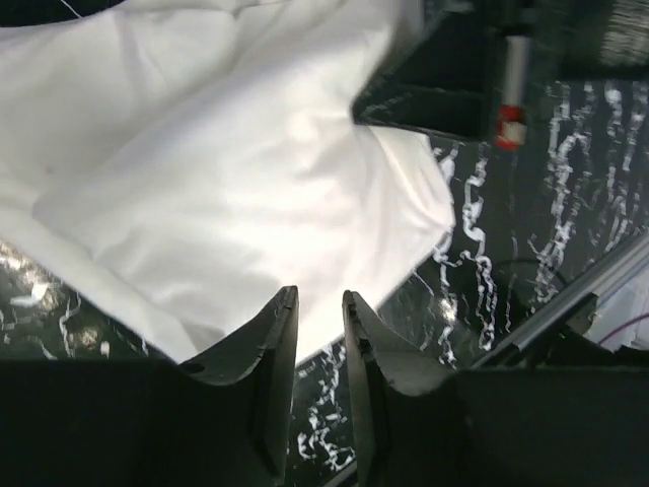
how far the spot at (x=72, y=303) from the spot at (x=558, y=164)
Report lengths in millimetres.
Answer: My estimate is 436 mm.
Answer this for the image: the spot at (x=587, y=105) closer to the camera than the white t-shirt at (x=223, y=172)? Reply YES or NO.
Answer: NO.
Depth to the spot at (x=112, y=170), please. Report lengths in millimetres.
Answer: About 166 mm from the camera.
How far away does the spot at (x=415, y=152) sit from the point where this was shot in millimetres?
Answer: 256 mm, roughly.
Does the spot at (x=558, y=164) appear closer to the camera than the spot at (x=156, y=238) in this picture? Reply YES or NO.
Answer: NO.
